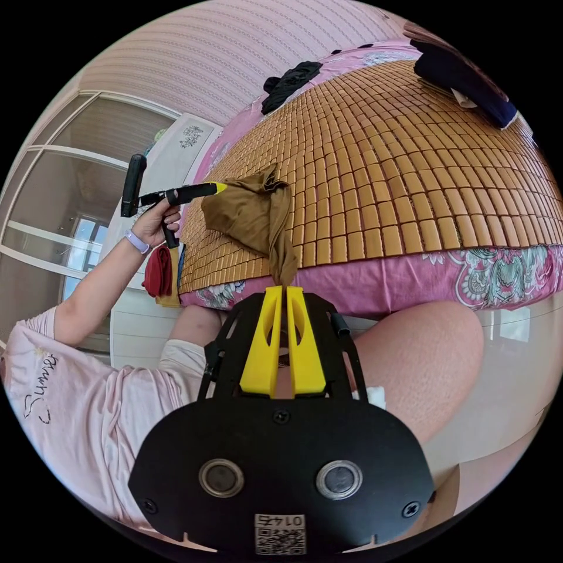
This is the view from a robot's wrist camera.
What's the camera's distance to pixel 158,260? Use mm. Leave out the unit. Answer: 610
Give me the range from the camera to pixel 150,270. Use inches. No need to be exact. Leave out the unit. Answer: 25
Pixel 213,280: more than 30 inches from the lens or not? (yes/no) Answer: No
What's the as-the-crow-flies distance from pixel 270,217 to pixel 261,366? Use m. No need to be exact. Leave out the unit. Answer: 0.27
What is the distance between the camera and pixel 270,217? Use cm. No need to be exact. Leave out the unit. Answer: 28
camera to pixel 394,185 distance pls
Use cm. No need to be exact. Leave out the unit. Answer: 16
